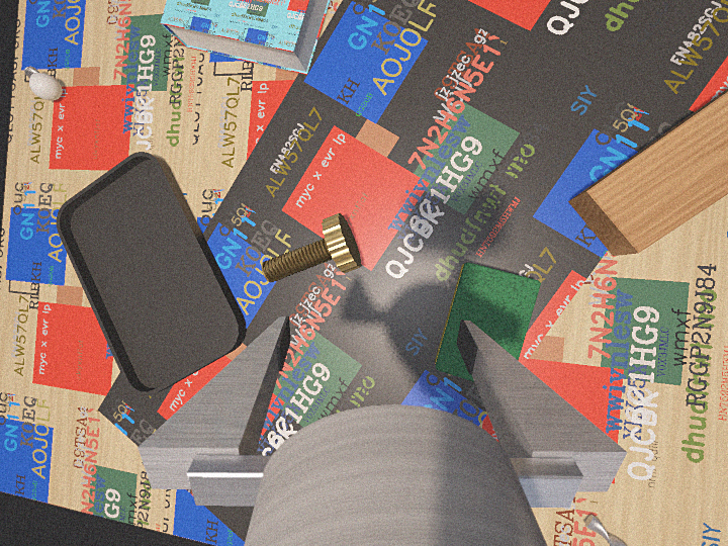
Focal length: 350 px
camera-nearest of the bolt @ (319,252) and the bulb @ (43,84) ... The bolt.
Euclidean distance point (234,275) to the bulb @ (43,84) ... 0.280 m.
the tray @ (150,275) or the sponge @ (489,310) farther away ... The tray.
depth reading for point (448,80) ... 0.297 m.
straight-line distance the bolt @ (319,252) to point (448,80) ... 0.183 m.
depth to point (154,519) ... 0.349 m.
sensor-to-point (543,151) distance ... 0.282 m.
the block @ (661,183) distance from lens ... 0.234 m.
